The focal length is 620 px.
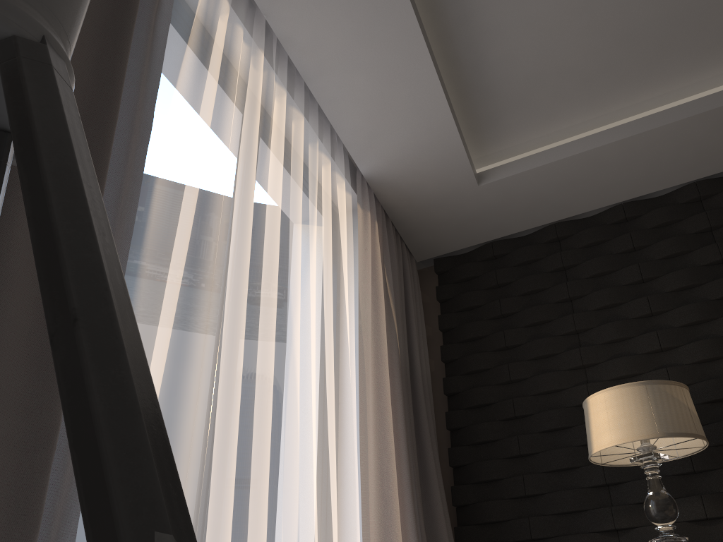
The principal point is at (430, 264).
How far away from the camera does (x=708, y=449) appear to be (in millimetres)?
2833

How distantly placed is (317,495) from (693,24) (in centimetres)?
249

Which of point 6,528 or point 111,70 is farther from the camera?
point 111,70

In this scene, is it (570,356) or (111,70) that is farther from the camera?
(570,356)

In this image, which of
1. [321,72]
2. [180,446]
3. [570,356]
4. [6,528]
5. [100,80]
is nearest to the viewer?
[6,528]

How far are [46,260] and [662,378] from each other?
123 inches

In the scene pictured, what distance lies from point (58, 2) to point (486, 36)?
2.55m

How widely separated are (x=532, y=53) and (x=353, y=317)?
4.74ft

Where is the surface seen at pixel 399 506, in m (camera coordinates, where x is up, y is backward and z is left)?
(-1.02, -2.62, 0.13)

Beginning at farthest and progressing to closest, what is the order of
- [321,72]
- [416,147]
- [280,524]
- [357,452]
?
[416,147]
[357,452]
[321,72]
[280,524]

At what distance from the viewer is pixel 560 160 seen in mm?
3209

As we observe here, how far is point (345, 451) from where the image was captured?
241cm

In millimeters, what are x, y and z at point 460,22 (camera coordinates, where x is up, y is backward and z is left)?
(1037, -2653, -133)

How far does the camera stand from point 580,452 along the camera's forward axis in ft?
10.1

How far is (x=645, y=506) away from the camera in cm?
237

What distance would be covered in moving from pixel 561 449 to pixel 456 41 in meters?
2.01

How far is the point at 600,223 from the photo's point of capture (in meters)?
3.60

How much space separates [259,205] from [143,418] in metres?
1.93

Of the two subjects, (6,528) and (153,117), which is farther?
(153,117)

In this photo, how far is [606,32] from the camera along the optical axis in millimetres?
2744

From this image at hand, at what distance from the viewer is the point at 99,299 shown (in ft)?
0.80

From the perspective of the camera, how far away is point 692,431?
2331 millimetres

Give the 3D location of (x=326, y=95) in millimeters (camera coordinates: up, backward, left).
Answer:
(742, -2724, 452)
